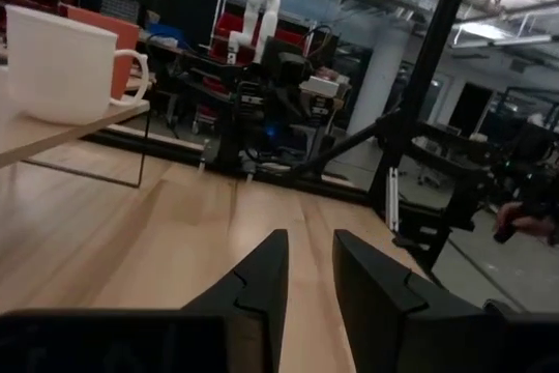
How far into the scene is the white mug near (61, 50), counting from the camera?
=> The estimated depth of the white mug near (61, 50) from the camera is 28.6 cm.
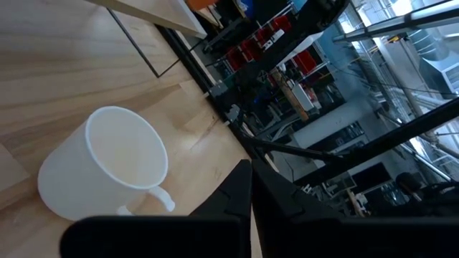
How far into the scene is the white mug near (88, 179), counting from the camera?
=> The estimated depth of the white mug near (88, 179) from the camera is 18.1 cm.
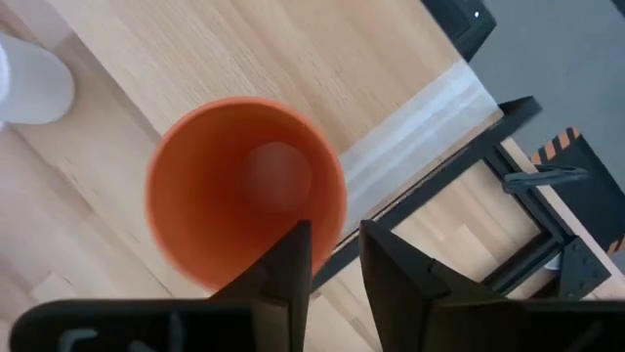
How far into the scene is the white mug near (35, 76), counting from the camera?
=> The estimated depth of the white mug near (35, 76) from the camera is 29.6 cm.
